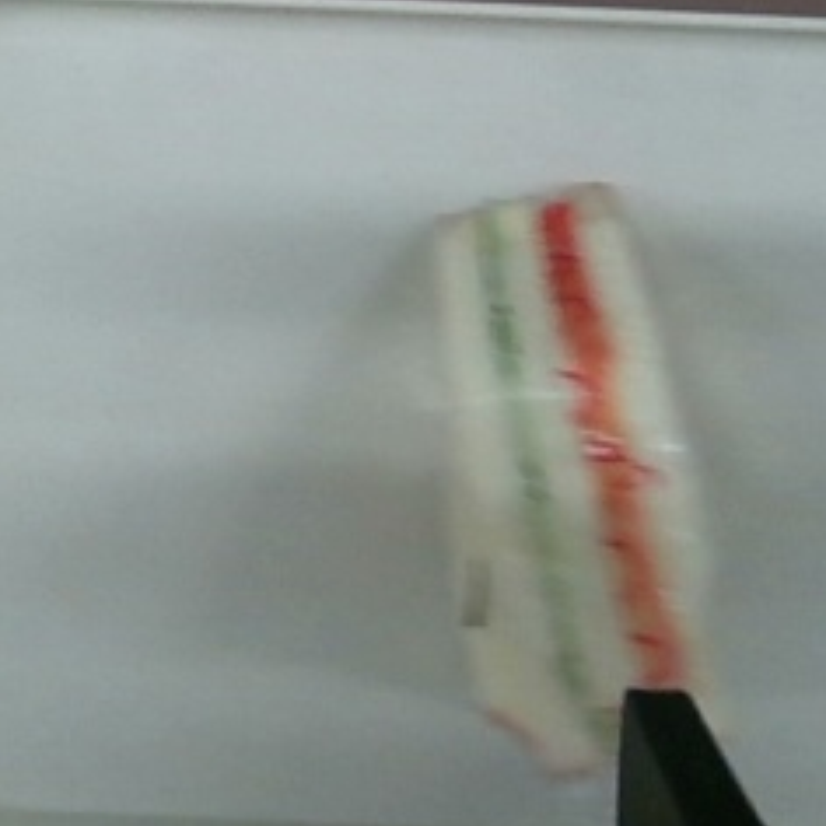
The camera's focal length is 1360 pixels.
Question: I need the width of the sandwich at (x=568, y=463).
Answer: I'd estimate 2.4 in.

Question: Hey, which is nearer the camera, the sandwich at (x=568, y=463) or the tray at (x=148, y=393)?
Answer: The sandwich, I think.

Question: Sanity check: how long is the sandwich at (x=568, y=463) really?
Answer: around 5.7 in

